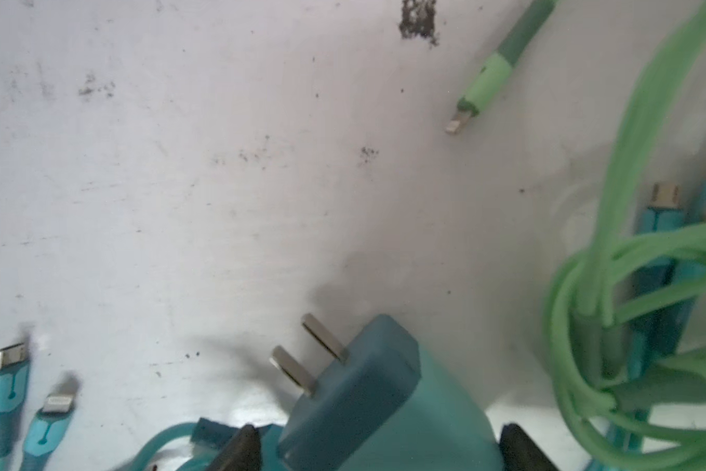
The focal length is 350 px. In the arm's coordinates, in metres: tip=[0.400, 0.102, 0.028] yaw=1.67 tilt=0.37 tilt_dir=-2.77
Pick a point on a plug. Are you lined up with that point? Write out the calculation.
Plug: pixel (388, 445)
Going straight down, the gripper lands at: (377, 441)
Gap right in the picture ≈ 0.004 m
Gap up in the picture ≈ 0.008 m
Picture right, in the arm's axes = (cos(yaw), sin(yaw)) = (cos(1.67), sin(1.67)) = (-0.099, 0.995)
Picture up, in the arm's axes = (-sin(yaw), cos(yaw)) = (-0.995, -0.099)
Move = gap right * picture right + gap up * picture up = 0.004 * (-0.099, 0.995) + 0.008 * (-0.995, -0.099) = (-0.008, 0.003) m
Target = tip + move = (0.400, 0.102) + (-0.008, 0.003) = (0.392, 0.105) m
Distance to move = sqrt((-0.008)^2 + 0.003^2) = 0.009 m
Lined up (within 0.02 m)? 0.009 < 0.02, so yes
